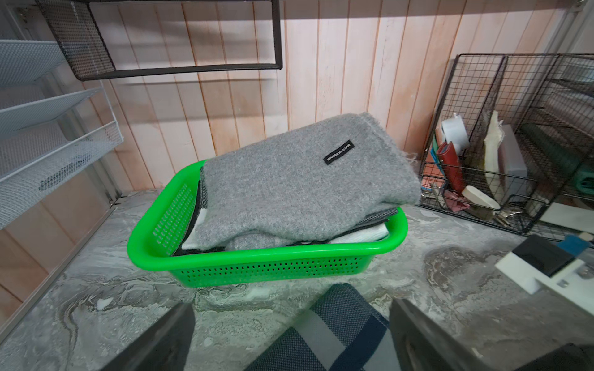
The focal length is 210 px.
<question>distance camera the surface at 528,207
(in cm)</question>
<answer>37 centimetres</answer>
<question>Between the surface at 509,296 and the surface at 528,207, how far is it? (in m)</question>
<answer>0.19 metres</answer>
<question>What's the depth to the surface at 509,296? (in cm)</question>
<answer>28 centimetres</answer>
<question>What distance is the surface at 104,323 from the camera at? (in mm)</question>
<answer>279 millimetres</answer>
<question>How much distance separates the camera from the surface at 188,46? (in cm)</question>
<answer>44 centimetres</answer>
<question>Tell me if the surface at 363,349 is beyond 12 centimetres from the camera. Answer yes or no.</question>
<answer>yes</answer>
